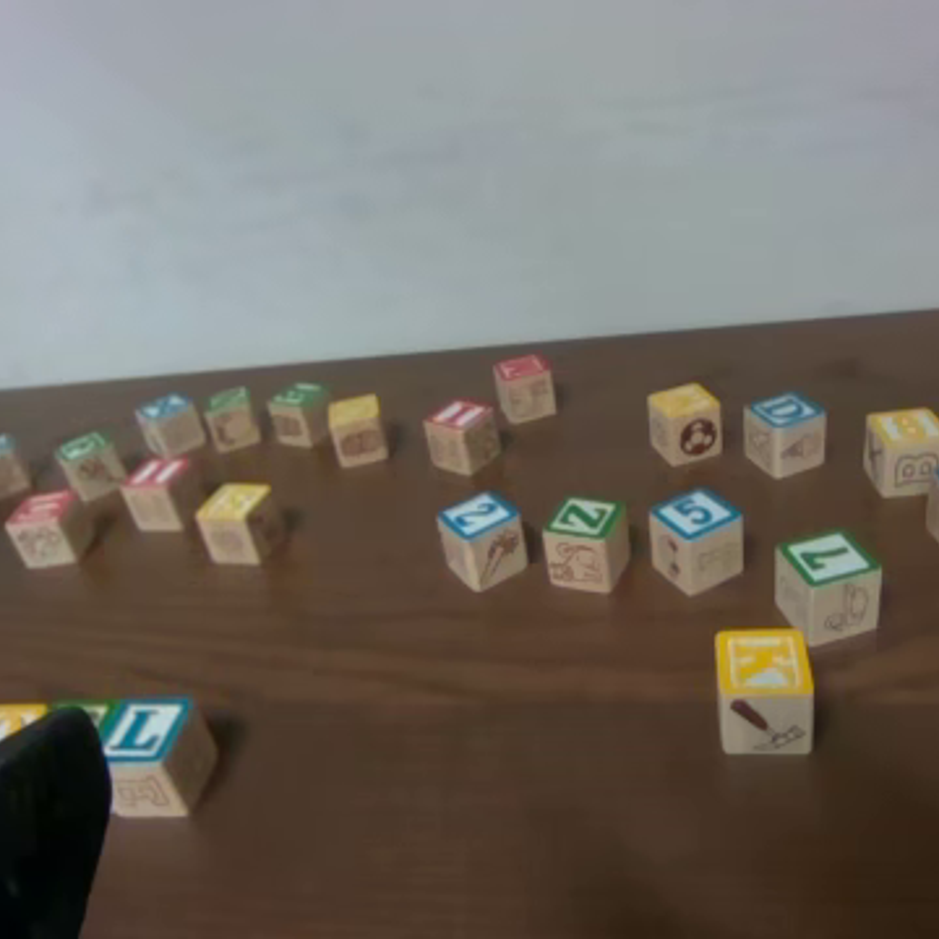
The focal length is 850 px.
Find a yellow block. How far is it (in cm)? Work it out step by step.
Position in the image: (762, 661)
Edge pixels: (718, 662), (807, 662)
Apparent size = 807 - 718 = 89 px
Actual size ≈ 2.9 cm
Depth = focal length · actual size / apparent size = 850 · 2.9 / 89 = 27.7 cm
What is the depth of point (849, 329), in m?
0.57
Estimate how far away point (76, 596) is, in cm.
43.9
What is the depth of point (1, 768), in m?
0.08
